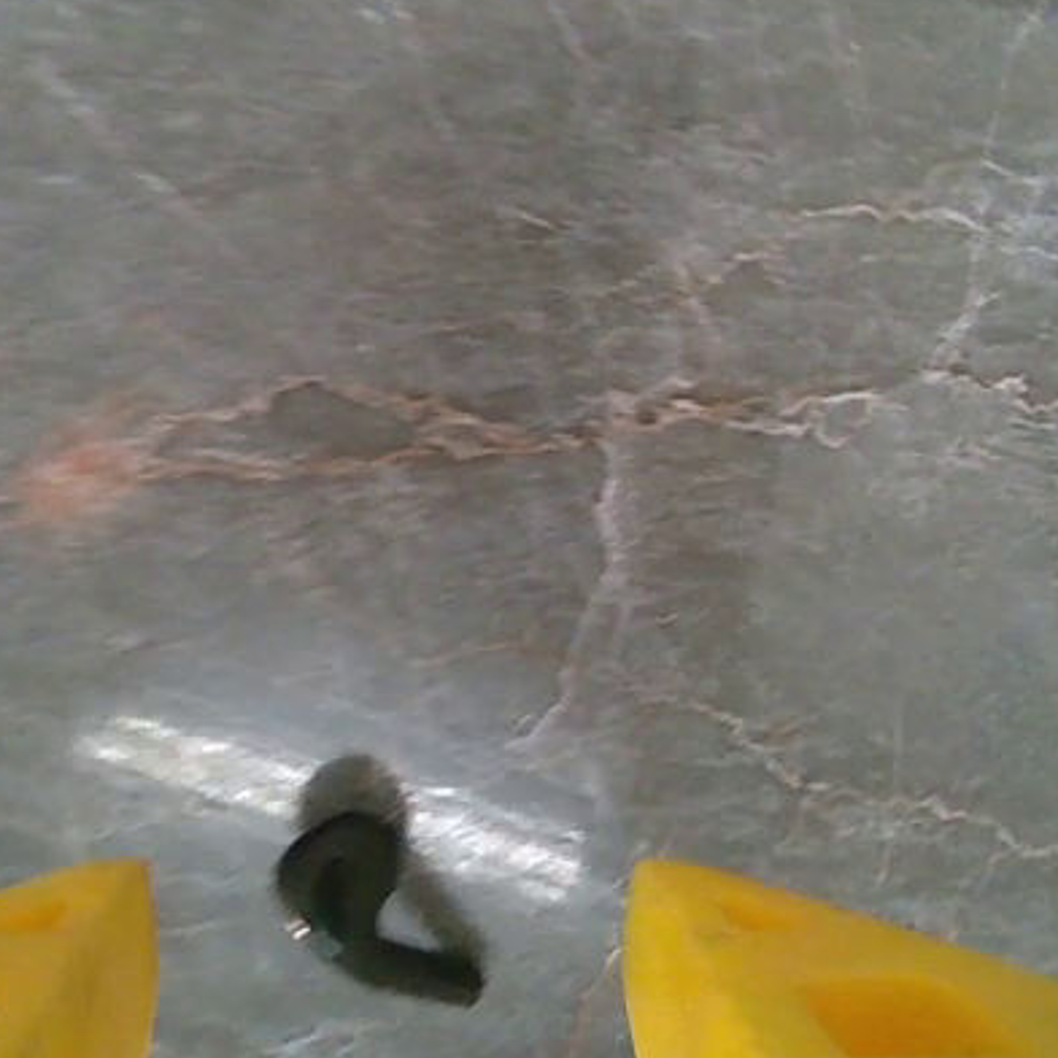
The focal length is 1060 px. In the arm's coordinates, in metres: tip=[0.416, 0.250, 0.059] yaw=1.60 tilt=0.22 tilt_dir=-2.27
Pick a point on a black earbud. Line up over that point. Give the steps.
Black earbud: pixel (371, 910)
Where the gripper would land: (439, 717)
Gap right in the picture ~ -0.008 m
Gap up in the picture ~ -0.026 m
Picture right, in the arm's axes = (cos(yaw), sin(yaw)) = (cos(1.60), sin(1.60)) = (-0.029, 1.000)
Picture up, in the arm's axes = (-sin(yaw), cos(yaw)) = (-1.000, -0.029)
Move = gap right * picture right + gap up * picture up = -0.008 * (-0.029, 1.000) + (-0.026) * (-1.000, -0.029) = (0.026, -0.007) m
Goal = tip + move = (0.416, 0.250) + (0.026, -0.007) = (0.442, 0.243) m
Distance to move = sqrt(0.026**2 + (-0.007)**2) = 0.027 m
Lined up before moving (within 0.02 m)? 0.027 >= 0.02, so no
